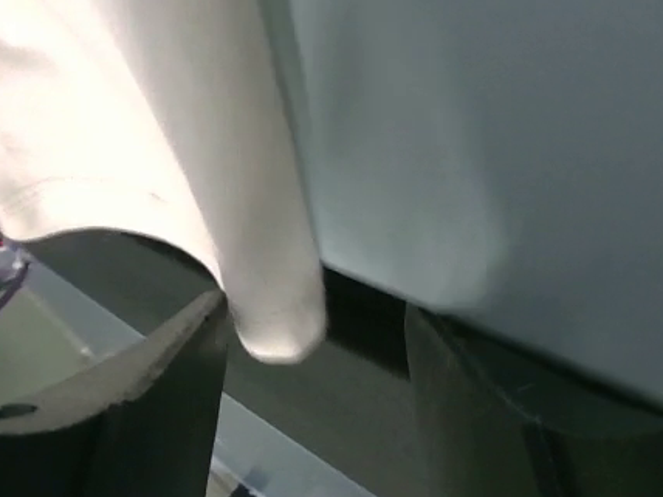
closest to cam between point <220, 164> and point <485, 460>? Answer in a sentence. Between point <220, 164> and point <485, 460>, the lens is nearest to point <485, 460>.
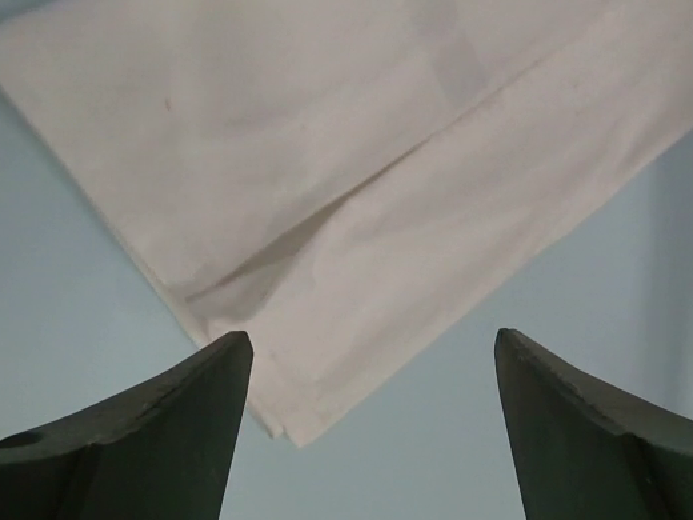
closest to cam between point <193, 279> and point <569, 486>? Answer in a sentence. Between point <193, 279> and point <569, 486>, the lens is nearest to point <569, 486>.
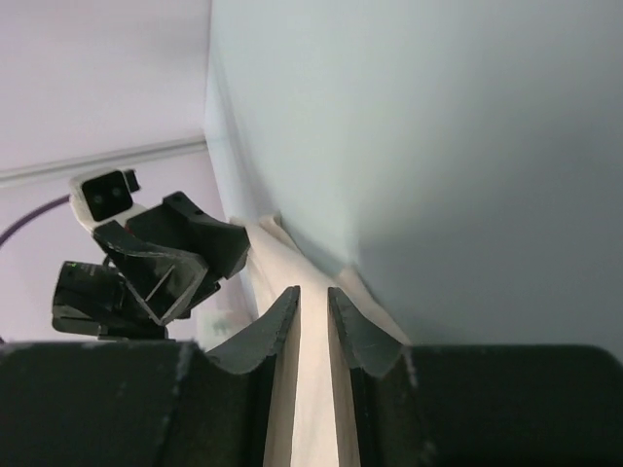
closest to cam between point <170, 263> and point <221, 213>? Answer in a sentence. Between point <170, 263> and point <221, 213>, the lens is nearest to point <170, 263>.
